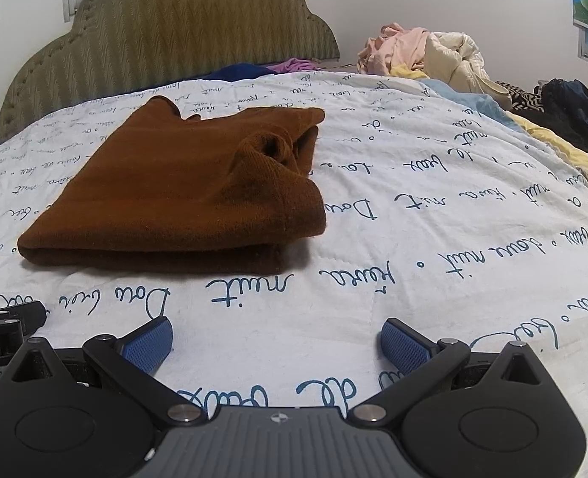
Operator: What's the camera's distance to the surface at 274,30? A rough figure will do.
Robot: 1523 millimeters
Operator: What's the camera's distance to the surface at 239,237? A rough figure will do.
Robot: 162 millimeters
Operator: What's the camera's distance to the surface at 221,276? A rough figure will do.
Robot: 172 millimeters
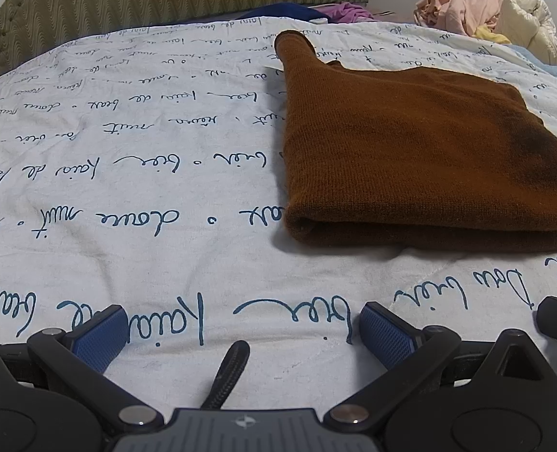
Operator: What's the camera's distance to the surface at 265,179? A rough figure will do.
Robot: 227 millimeters
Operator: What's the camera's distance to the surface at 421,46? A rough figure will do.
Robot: 578 millimeters
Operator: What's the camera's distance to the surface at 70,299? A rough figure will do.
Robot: 146 millimeters
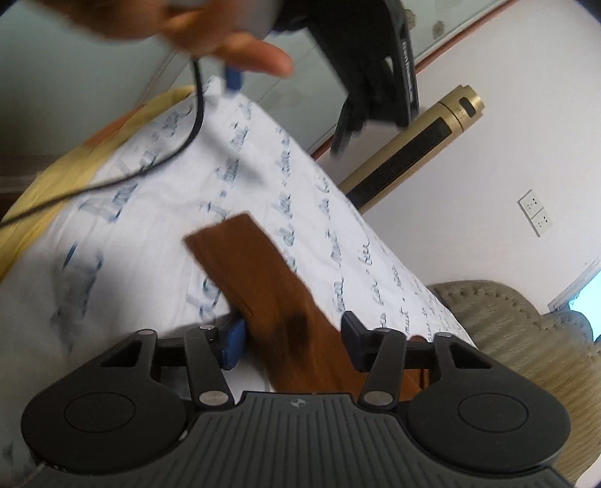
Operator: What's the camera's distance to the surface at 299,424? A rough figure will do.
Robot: 50 millimeters
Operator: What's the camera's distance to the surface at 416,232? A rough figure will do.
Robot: 1042 millimeters
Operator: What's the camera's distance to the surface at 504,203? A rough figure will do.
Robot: 862 millimeters
